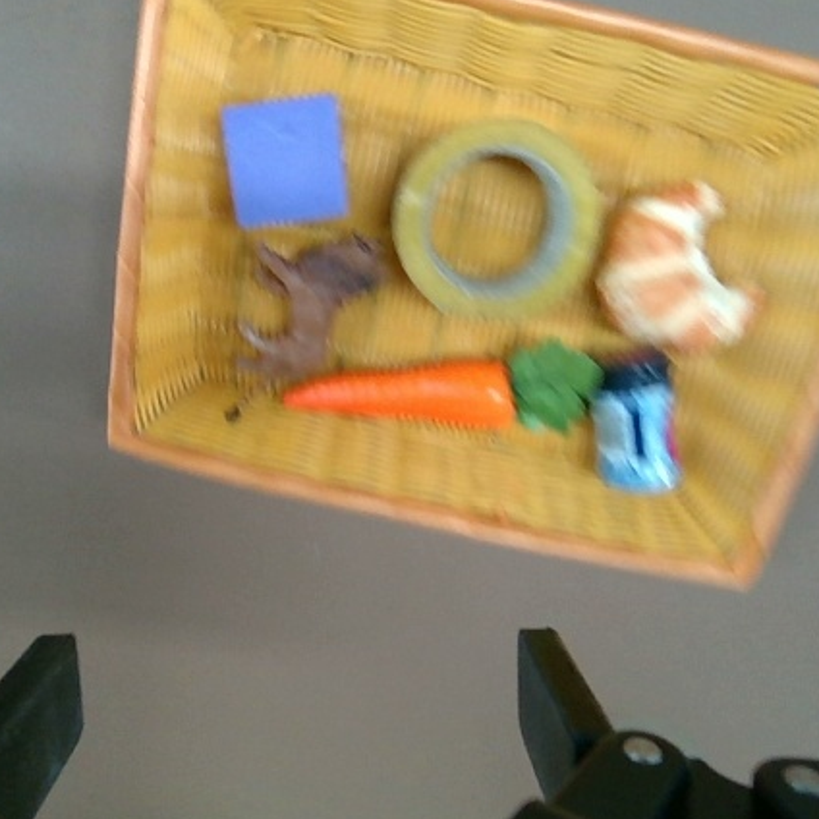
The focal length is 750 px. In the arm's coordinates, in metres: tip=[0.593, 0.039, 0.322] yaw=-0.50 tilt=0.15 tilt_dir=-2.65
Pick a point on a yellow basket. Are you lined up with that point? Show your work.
Yellow basket: pixel (143, 194)
Going straight down, the gripper lands at: (370, 341)
Gap right in the image ≈ -0.118 m
Gap up in the image ≈ 0.094 m
Image right, in the arm's axes = (cos(yaw), sin(yaw)) = (cos(-0.50), sin(-0.50)) = (0.878, -0.479)
Image up, in the arm's axes = (-sin(yaw), cos(yaw)) = (0.479, 0.878)
Move = gap right * image right + gap up * image up = -0.118 * (0.878, -0.479) + 0.094 * (0.479, 0.878) = (-0.059, 0.139) m
Goal = tip + move = (0.593, 0.039) + (-0.059, 0.139) = (0.534, 0.178) m
Length of the move = sqrt((-0.059)^2 + 0.139^2) = 0.151 m
Lined up (within 0.02 m)? 0.151 >= 0.02, so no
